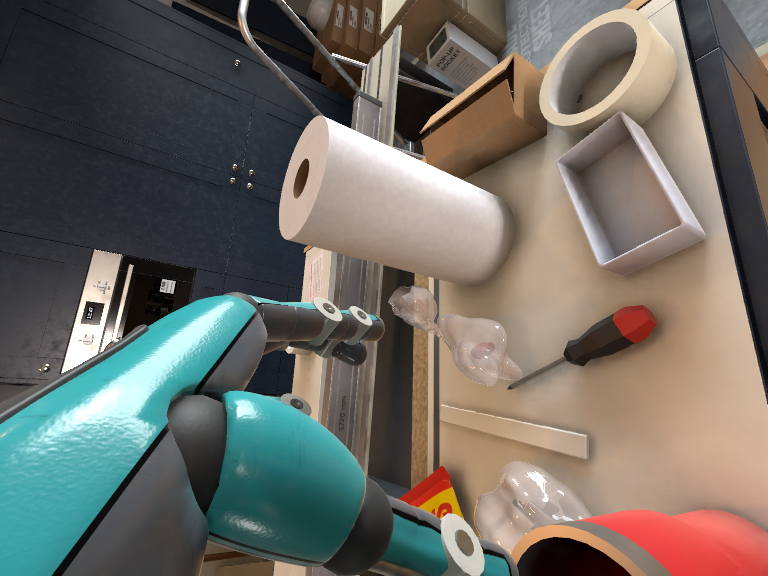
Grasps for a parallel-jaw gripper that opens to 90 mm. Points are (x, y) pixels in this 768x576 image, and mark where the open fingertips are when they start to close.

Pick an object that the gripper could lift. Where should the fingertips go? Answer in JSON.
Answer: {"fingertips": [[587, 310], [615, 378]]}

